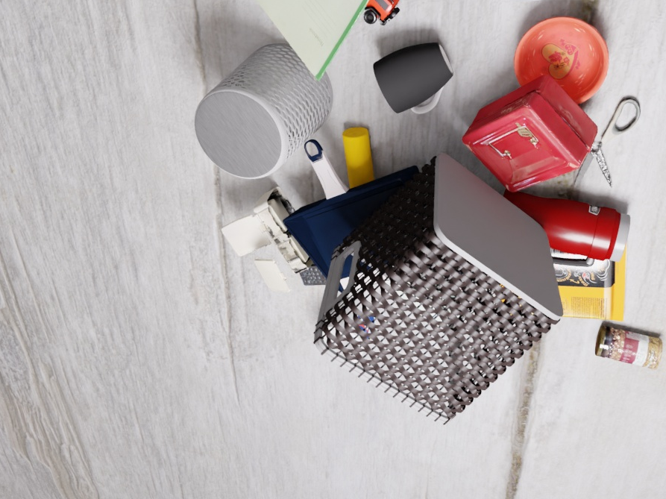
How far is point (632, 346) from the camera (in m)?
1.18
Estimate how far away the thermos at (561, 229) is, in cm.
109.3
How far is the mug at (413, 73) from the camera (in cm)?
102.3
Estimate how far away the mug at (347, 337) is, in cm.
132.7
